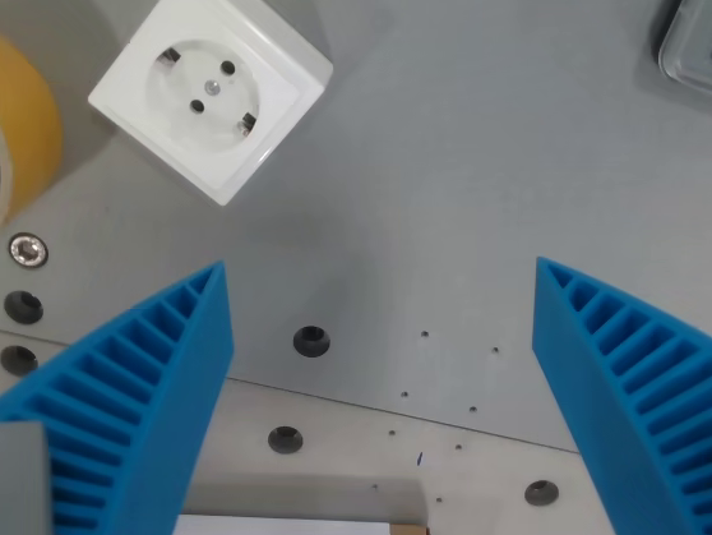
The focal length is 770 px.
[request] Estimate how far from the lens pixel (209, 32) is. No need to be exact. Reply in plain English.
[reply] 271 mm, roughly.
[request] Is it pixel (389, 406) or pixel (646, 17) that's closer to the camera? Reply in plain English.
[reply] Closer: pixel (646, 17)
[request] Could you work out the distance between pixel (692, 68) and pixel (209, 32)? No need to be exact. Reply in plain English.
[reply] Approximately 183 mm.
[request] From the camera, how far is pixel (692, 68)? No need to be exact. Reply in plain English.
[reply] About 299 mm.
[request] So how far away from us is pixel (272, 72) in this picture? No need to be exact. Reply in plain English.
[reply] Depth: 275 mm.
